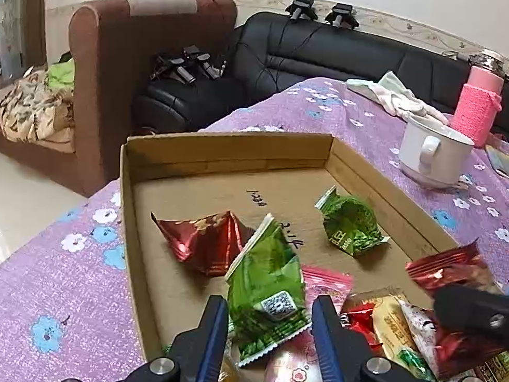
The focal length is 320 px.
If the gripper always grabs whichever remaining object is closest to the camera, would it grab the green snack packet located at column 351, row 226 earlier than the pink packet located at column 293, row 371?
no
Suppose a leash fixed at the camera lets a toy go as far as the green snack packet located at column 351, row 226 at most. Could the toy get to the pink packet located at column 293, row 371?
yes
